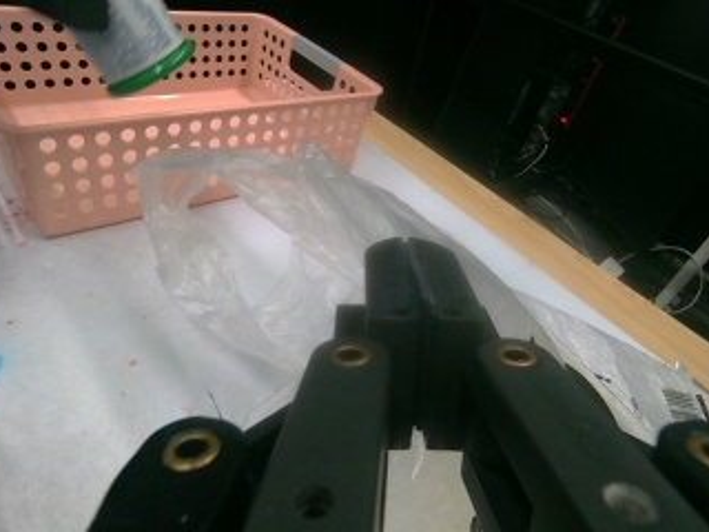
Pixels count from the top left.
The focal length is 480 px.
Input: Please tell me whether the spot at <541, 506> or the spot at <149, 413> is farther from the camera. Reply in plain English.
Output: I'd go with the spot at <149, 413>.
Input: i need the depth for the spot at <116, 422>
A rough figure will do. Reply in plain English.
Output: Its depth is about 24 centimeters.
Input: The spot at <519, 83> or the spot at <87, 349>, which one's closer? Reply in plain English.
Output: The closer one is the spot at <87, 349>.
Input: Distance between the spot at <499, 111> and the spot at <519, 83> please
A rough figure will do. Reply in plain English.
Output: My estimate is 10 centimeters.
